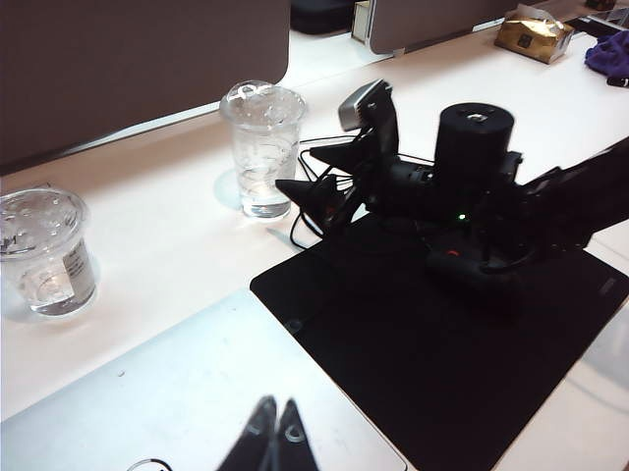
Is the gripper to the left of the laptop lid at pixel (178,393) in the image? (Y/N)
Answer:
N
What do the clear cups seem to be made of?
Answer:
Clear plastic
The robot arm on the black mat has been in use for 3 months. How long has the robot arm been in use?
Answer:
The robot arm has been in use for 3 months.
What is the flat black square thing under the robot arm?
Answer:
A black mat
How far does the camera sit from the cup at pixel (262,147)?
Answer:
Relative to the camera, the cup at pixel (262,147) sits at a depth of 48 cm.
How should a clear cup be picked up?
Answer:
Grip it gently and keep it upright so it doesn't get crushed or spill.
